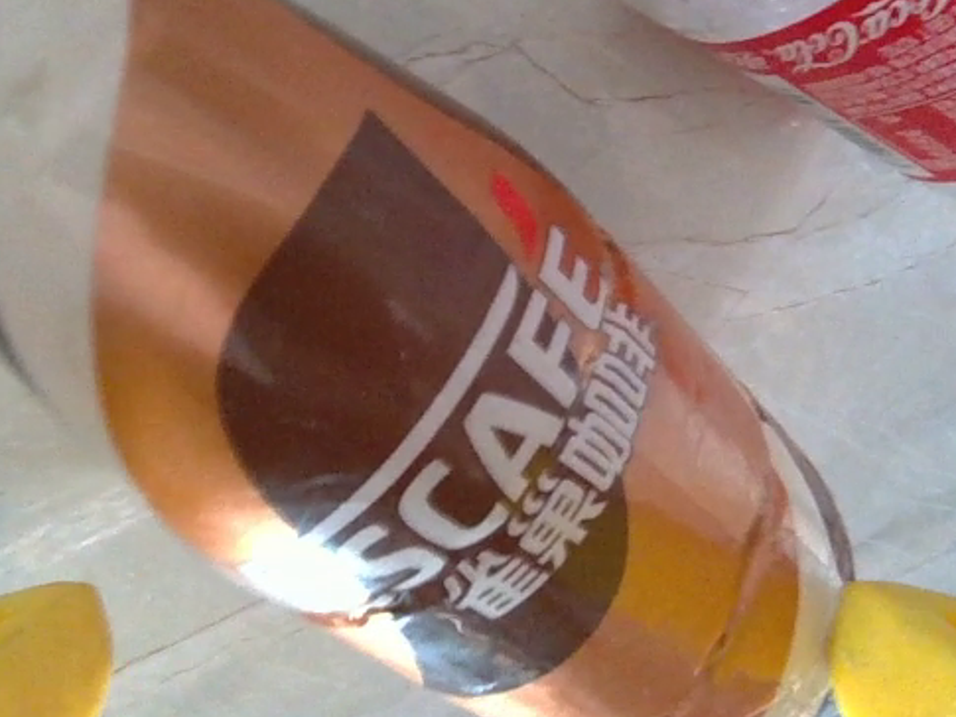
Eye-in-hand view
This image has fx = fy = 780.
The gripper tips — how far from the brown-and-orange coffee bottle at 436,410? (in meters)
Around 0.040 m.
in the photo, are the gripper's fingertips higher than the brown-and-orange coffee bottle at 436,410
No.
